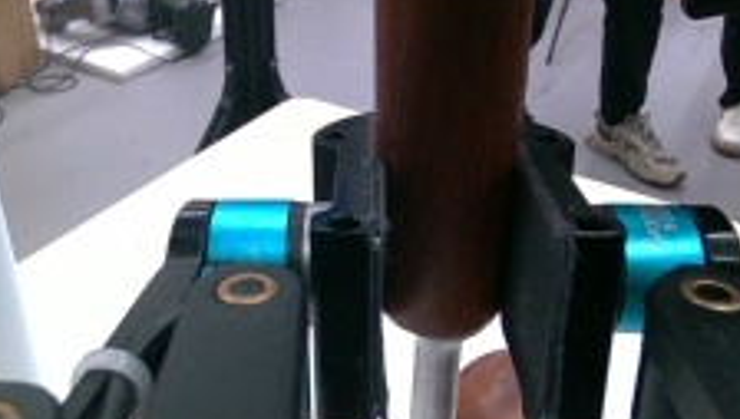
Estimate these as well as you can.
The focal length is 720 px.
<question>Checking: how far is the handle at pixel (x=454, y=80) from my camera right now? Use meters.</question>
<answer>0.081 meters.</answer>
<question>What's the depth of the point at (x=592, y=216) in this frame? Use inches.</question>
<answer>3.0 inches.</answer>
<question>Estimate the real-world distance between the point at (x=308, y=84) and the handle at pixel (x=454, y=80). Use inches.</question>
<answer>85.8 inches.</answer>
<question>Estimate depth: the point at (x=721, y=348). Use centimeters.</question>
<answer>6.2 centimeters.</answer>
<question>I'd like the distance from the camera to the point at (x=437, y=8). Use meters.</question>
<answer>0.077 meters.</answer>
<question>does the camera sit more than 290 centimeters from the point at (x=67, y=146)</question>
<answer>No.</answer>
